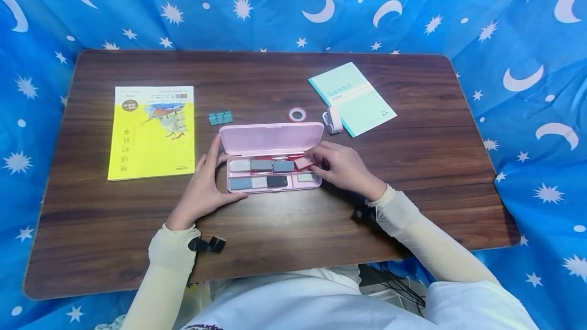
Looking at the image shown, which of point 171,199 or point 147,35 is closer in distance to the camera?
point 171,199

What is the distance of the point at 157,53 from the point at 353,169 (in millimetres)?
595

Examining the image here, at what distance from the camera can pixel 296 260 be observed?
0.438 m

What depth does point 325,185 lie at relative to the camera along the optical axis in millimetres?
489

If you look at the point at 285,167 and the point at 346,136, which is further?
the point at 346,136

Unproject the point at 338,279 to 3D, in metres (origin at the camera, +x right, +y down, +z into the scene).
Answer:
(0.124, 0.324, 0.557)

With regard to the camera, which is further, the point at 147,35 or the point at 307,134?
the point at 147,35

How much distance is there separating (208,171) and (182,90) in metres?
0.264

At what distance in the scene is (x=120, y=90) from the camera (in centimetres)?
50.2

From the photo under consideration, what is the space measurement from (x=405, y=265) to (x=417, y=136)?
66.0 centimetres

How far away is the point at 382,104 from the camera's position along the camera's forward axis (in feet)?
1.884

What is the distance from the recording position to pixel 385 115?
56.2cm

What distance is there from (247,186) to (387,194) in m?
0.277

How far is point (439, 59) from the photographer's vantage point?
0.656 m

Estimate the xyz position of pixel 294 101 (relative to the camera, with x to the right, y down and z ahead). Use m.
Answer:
(0.011, -0.177, 0.553)

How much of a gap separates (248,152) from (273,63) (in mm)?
305

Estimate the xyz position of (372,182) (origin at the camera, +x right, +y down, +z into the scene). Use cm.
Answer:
(15.2, 3.6, 40.4)

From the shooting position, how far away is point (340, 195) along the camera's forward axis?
491mm

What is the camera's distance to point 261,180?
1.552 feet

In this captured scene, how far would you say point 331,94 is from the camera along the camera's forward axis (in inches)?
22.37

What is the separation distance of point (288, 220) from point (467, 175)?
0.454 meters
